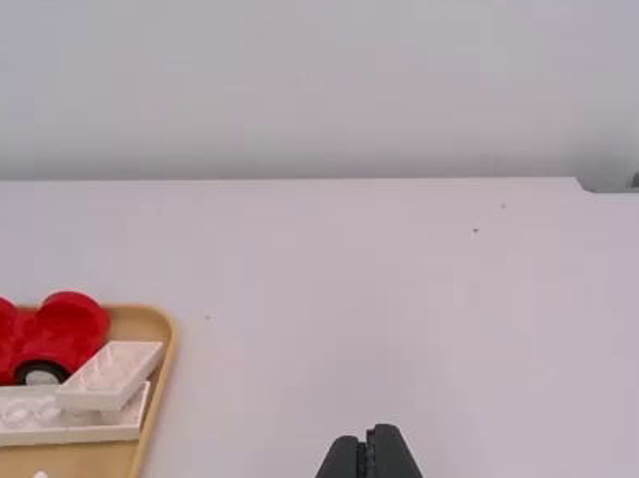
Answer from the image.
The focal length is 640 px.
From the camera's view, which way would the white brick @ (112, 374) have to be slid to move it toward the gripper, left or right?

right

Suppose a toy car drives from the white brick @ (112, 374) straight to the photo's right side. Does it have to cross the middle of the photo?

yes

To slide the white plate @ (13, 416) away from the centre of the photo, which side of it should you push on, right or left?

right

